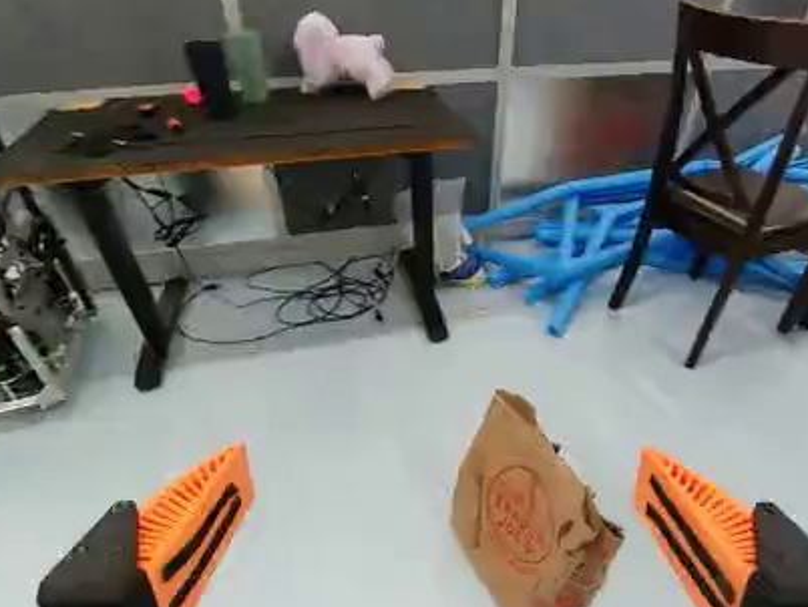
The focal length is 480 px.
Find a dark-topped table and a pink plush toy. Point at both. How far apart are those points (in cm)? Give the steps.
Dark-topped table: pixel (286, 137), depth ≈ 115.2 cm
Pink plush toy: pixel (340, 53), depth ≈ 140.9 cm
Difference in the image plane ≈ 37.8 cm
Depth difference = 140.9 - 115.2 = 25.7 cm
Total distance = √(difference in the image plane² + depth difference²) = √(37.8² + 25.7²) = 45.7 cm
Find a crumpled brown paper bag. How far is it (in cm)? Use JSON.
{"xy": [531, 521], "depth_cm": 88.4}
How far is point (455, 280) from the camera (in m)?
1.818
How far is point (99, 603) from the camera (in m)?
0.108
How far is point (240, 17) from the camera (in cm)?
141.9
